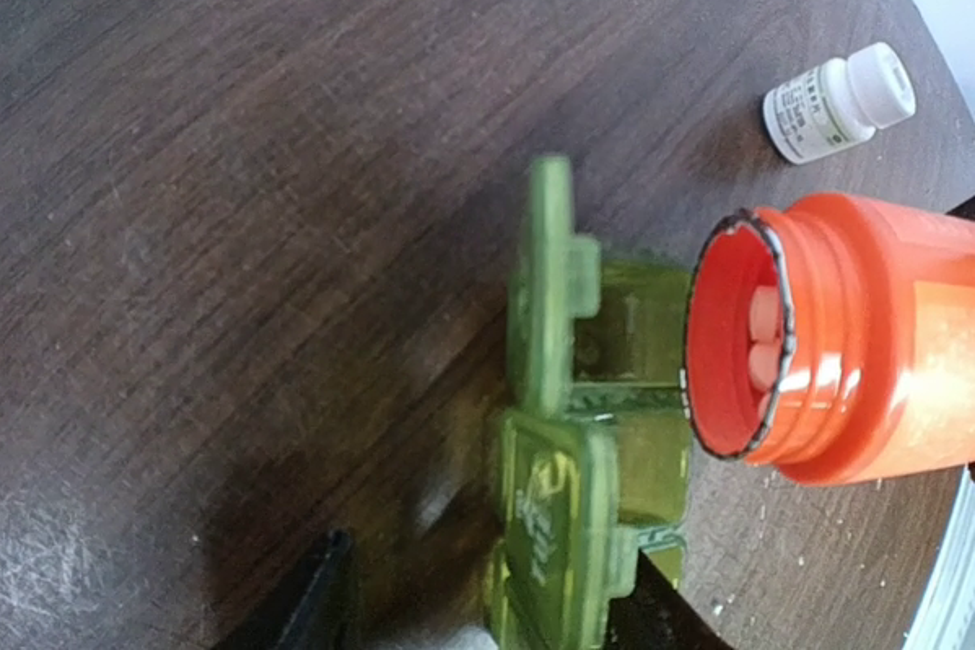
Coming at the orange bottle near <868, 398> from the side nearest the gripper: is that from the left or right in the image?
Answer: left
In an upside-down mirrored copy of this picture, flipped only top to bottom, which half holds the orange bottle near <868, 398>: right or left?
Answer: right
With y measured downward from the top of the image, whose center has the lower y number, the orange bottle near <868, 398> or the small white bottle near <835, 105>?
Answer: the small white bottle
